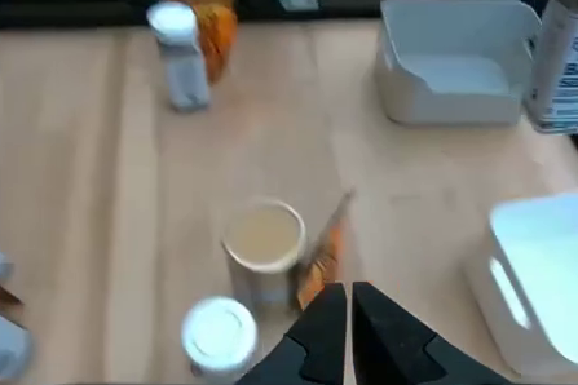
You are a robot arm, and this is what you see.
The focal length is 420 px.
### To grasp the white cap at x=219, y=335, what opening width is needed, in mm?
46 millimeters

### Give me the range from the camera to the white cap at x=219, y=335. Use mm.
258 millimeters

